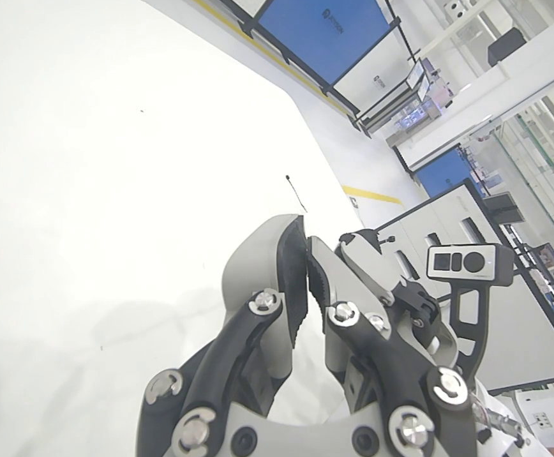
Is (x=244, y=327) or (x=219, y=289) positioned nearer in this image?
(x=244, y=327)

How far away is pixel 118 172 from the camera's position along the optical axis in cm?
27.3

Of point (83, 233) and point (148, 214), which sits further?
point (148, 214)

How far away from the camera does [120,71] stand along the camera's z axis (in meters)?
0.338

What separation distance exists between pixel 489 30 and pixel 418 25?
0.874 meters

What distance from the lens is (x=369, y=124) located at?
3.911 m

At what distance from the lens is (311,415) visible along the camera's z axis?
0.292m

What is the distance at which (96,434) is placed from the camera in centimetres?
17.2

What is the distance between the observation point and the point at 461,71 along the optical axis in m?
3.695

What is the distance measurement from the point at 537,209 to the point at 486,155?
102.4 centimetres

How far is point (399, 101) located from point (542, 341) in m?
3.587

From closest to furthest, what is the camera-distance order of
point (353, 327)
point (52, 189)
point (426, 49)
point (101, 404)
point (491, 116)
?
point (353, 327) → point (101, 404) → point (52, 189) → point (491, 116) → point (426, 49)

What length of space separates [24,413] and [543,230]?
17.210 ft

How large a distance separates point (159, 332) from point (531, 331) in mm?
1088

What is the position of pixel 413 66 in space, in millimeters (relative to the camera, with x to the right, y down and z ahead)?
(1660, -1966, 3409)

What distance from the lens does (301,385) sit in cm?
30.3

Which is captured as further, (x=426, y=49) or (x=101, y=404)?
(x=426, y=49)

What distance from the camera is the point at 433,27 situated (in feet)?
12.284

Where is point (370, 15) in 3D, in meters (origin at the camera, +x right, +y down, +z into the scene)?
(0.832, -1.887, 2.536)

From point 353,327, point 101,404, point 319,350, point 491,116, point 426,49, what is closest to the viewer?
point 353,327

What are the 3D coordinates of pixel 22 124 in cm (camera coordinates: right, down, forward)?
(-19.1, -7.8, 23.3)

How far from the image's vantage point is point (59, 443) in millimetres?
160

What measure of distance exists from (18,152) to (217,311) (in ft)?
0.633
